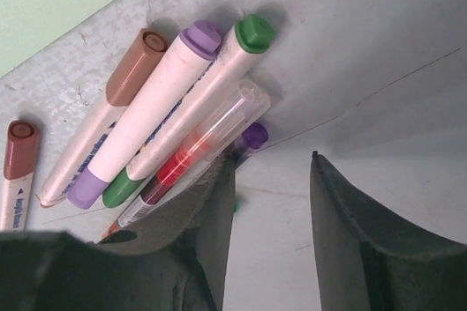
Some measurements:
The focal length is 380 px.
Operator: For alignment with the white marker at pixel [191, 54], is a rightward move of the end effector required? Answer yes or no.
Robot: no
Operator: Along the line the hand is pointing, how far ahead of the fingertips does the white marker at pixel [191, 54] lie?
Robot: The approach depth from the fingertips to the white marker at pixel [191, 54] is about 0.009 m.
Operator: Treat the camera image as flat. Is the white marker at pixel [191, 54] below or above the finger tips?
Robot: The white marker at pixel [191, 54] appears above the finger tips in the camera image.
